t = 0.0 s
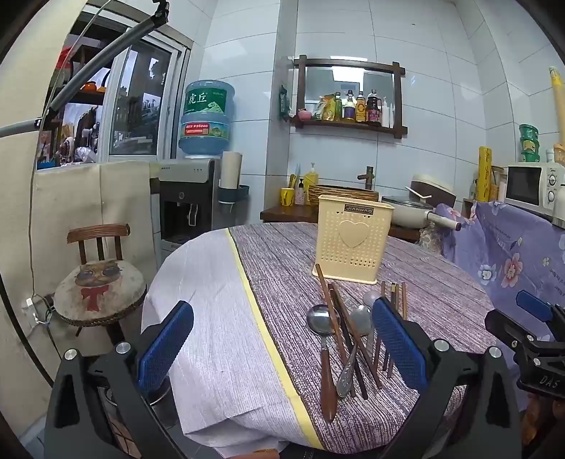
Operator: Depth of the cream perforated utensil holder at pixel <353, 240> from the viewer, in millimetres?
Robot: approximately 388 mm
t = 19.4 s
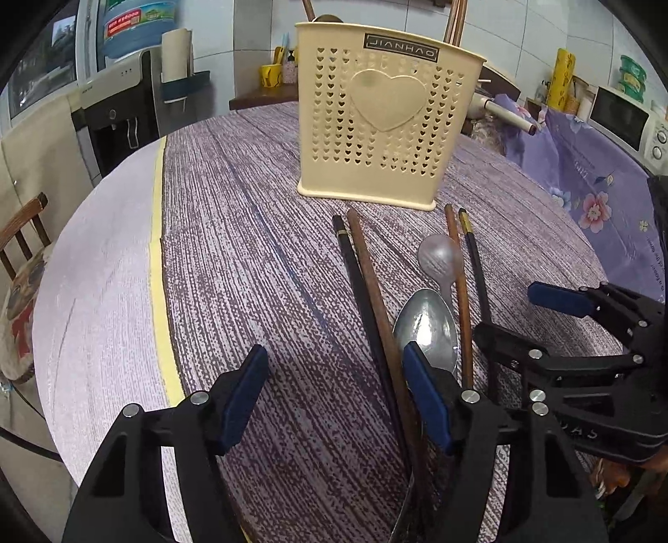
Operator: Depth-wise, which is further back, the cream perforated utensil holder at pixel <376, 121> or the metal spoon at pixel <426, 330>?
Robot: the cream perforated utensil holder
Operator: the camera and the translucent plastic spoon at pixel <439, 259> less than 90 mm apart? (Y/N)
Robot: N
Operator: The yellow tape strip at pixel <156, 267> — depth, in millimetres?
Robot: approximately 154 mm
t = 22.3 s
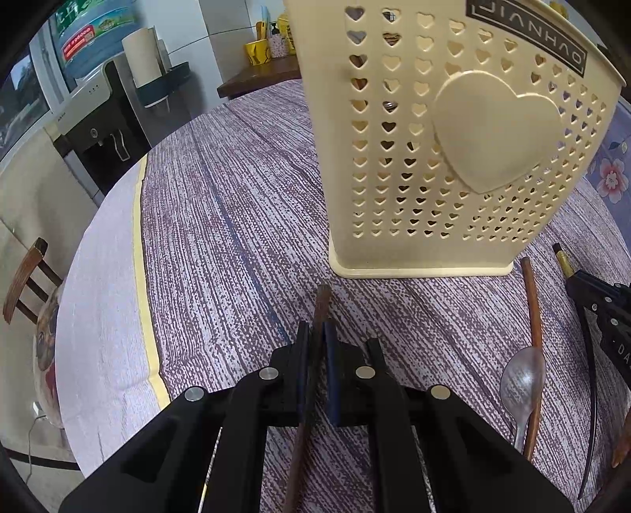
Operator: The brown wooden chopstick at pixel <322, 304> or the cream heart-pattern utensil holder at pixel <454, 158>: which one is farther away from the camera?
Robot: the brown wooden chopstick
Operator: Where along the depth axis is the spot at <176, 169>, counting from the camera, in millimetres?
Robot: approximately 243 mm
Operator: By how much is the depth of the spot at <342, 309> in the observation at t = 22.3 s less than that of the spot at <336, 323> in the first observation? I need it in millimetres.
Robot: 119 mm
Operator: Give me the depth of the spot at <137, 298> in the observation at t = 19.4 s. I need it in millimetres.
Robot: approximately 136 mm
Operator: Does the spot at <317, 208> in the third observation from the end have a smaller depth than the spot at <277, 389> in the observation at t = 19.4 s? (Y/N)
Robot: N
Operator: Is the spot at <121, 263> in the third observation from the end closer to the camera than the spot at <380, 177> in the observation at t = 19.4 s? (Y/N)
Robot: N
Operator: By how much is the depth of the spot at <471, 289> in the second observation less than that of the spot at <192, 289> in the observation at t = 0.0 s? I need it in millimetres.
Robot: 169 mm
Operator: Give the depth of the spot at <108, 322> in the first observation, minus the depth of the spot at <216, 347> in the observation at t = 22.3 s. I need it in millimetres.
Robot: 242 mm
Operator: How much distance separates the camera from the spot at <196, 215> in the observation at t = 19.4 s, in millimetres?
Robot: approximately 195 mm
